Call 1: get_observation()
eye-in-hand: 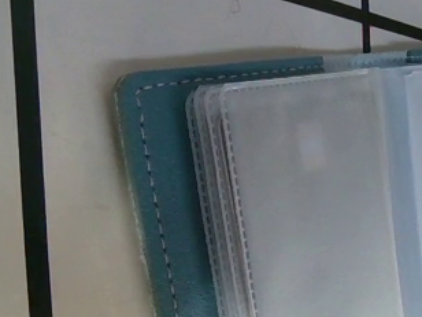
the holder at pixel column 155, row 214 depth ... 99 mm
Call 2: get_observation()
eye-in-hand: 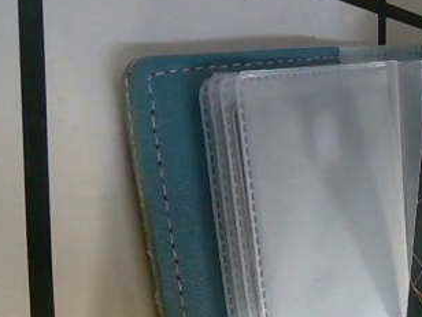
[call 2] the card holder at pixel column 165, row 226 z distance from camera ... 94 mm
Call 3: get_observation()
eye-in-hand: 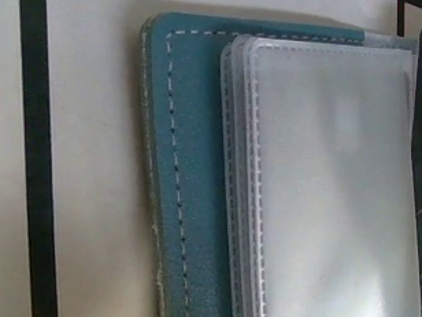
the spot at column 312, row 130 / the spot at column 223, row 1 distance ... 29 mm
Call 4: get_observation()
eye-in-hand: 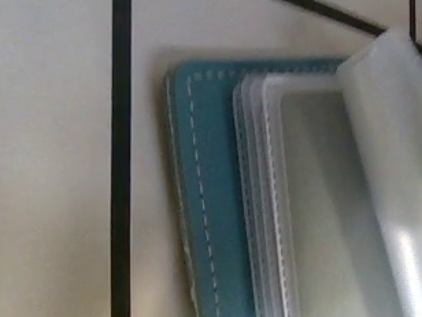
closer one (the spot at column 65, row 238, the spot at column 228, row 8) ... the spot at column 65, row 238
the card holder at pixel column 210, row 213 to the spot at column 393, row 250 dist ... 48 mm
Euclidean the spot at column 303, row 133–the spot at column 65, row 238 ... 49 mm
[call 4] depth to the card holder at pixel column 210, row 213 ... 99 mm
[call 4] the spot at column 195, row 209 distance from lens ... 99 mm
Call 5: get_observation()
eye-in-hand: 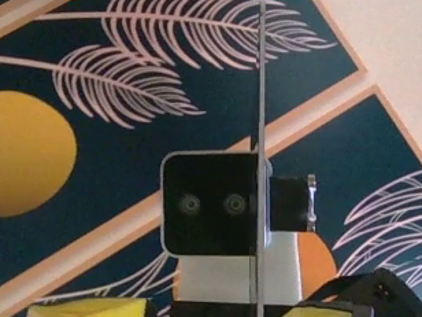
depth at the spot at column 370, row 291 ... 268 mm
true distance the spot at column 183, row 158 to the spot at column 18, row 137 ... 617 mm
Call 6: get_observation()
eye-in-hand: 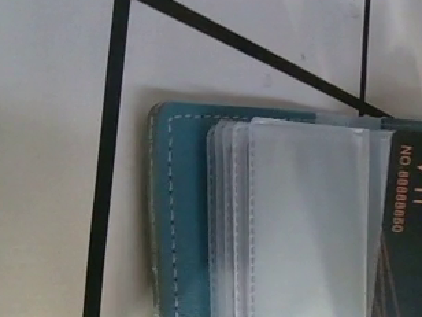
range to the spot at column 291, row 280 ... 128 mm
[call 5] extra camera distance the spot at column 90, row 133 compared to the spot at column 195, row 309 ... 581 mm
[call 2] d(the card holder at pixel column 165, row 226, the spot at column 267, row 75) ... 34 mm
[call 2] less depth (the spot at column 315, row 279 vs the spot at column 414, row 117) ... the spot at column 315, row 279
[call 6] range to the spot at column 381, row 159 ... 161 mm
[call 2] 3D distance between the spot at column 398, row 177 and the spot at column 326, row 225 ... 32 mm
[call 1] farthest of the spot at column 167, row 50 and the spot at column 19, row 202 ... the spot at column 167, row 50
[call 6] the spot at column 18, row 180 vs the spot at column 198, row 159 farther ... the spot at column 198, row 159
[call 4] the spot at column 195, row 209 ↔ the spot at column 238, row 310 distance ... 21 mm
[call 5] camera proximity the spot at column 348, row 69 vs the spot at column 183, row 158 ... the spot at column 183, row 158
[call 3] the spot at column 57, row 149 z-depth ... 81 mm
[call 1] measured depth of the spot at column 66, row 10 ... 96 mm
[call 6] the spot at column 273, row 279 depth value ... 123 mm
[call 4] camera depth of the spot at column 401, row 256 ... 119 mm
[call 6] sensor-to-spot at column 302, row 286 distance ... 131 mm
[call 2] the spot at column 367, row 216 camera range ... 123 mm
